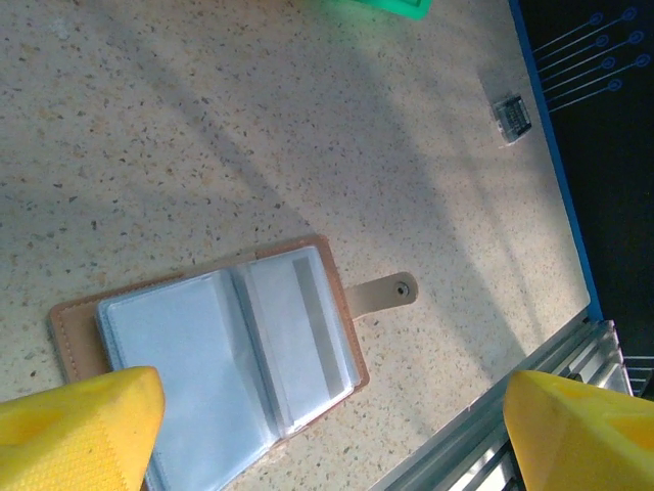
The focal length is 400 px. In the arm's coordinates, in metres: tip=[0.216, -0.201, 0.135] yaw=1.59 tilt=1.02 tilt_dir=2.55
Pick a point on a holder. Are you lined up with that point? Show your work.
Holder: pixel (220, 348)
Where the gripper would land if lowered vertically: (150, 378)
Error right in the picture ≈ 0.028 m
Error up in the picture ≈ 0.014 m
Picture right, in the arm's axes = (cos(yaw), sin(yaw)) = (cos(1.59), sin(1.59)) = (-0.019, 1.000)
Picture up, in the arm's axes = (-sin(yaw), cos(yaw)) = (-1.000, -0.019)
Move = error right * picture right + error up * picture up = 0.028 * (-0.019, 1.000) + 0.014 * (-1.000, -0.019) = (-0.015, 0.028) m
New position = tip + move = (0.216, -0.201) + (-0.015, 0.028) = (0.201, -0.173) m
Length of the move = sqrt((-0.015)^2 + 0.028^2) = 0.032 m
Lined up (within 0.02 m)? 0.032 >= 0.02, so no
